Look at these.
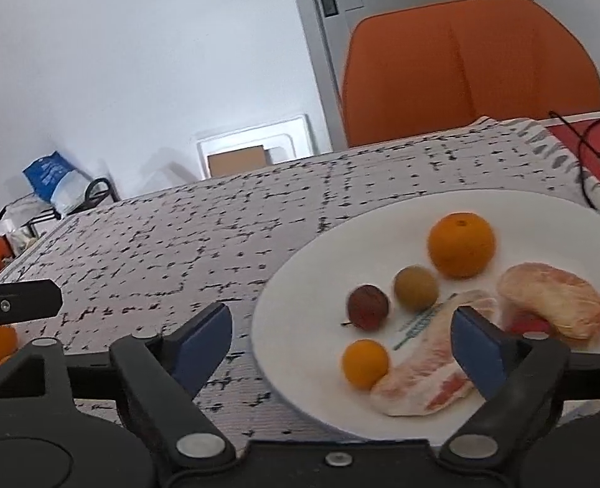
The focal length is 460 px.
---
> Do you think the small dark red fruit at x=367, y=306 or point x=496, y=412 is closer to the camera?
Point x=496, y=412.
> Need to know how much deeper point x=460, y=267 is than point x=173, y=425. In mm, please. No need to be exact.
About 200mm.
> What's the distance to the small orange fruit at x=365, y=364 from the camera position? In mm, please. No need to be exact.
About 213mm.
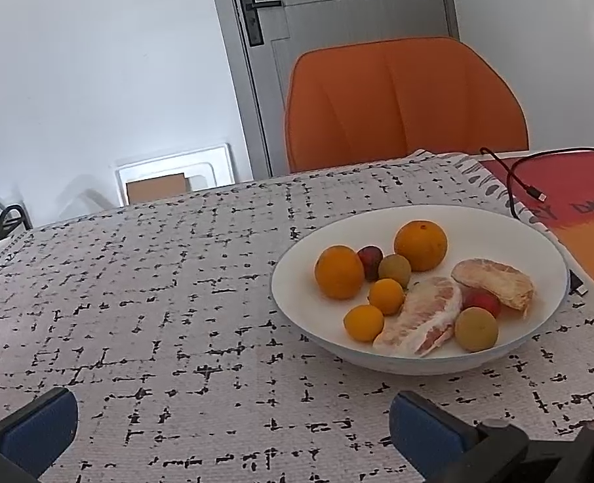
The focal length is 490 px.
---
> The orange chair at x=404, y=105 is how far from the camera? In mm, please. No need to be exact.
About 923mm.
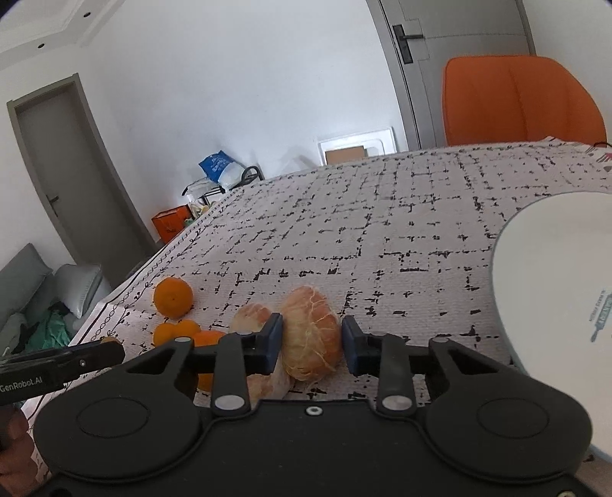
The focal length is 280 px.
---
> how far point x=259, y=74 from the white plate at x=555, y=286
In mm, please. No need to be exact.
About 1848mm.
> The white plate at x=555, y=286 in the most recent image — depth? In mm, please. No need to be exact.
About 131mm.
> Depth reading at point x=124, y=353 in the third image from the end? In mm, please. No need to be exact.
About 87mm.
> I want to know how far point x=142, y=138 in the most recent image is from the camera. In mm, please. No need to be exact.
About 1991mm.
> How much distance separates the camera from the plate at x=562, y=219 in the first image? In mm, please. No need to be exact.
About 247mm.
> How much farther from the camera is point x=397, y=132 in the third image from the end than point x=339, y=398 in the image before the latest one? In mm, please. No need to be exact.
461mm.
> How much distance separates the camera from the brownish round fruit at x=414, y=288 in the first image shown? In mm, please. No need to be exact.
About 250mm.
